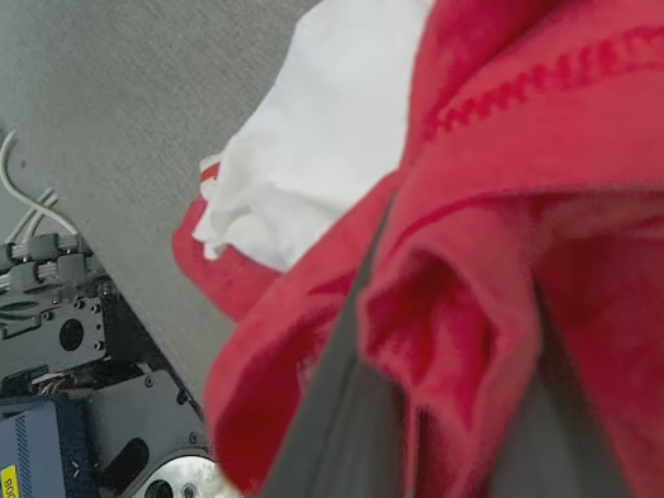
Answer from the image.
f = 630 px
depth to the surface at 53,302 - 0.55 metres
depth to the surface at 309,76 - 0.20 metres
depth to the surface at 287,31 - 0.23 metres
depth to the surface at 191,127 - 0.25 metres
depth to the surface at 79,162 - 0.29 metres
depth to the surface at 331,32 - 0.19 metres
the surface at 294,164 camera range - 0.20 metres
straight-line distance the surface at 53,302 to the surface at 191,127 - 0.36 metres
